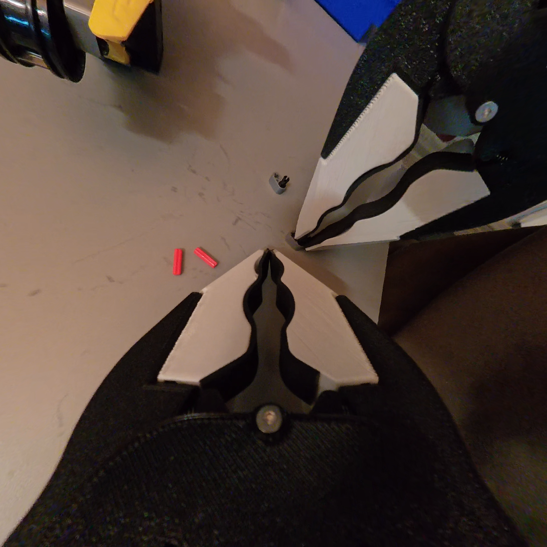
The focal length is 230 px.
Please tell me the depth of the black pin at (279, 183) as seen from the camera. 18.3 centimetres
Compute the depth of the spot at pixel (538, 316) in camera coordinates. 14.9 centimetres
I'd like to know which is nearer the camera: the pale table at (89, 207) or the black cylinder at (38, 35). the black cylinder
